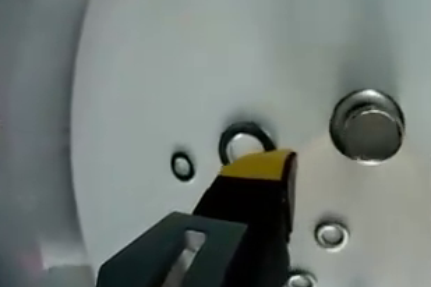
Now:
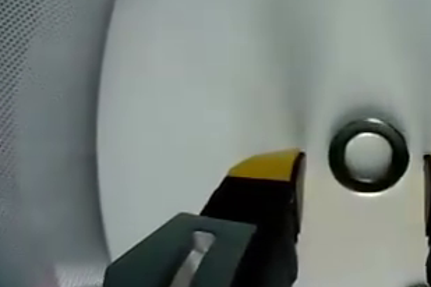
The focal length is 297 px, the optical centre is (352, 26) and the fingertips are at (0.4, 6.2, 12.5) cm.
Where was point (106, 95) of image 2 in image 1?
[82, 95]
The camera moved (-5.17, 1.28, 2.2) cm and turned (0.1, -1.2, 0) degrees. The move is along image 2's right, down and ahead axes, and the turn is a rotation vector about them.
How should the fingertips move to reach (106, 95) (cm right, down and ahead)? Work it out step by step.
In image 1: (82, 95)
Lens distortion: too large to triangulate
Depth ≈ 13.5 cm
Right of the camera ≈ -15.5 cm
Down from the camera ≈ 4.3 cm
Offset = (right, down, depth) − fingertips = (-15.5, 4.3, 13.5) − (0.4, 6.2, 12.5) = (-15.9, -1.9, 1.0) cm
Is that point where the fingertips would close? no
